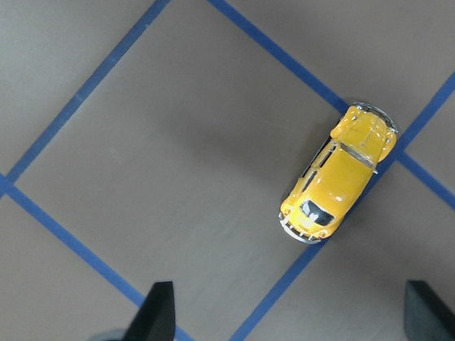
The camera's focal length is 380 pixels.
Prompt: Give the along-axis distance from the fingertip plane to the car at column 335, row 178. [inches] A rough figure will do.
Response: Around 5 inches forward.

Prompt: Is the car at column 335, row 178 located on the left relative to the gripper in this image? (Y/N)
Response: N.

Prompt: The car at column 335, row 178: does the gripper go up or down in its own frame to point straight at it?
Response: Move up.

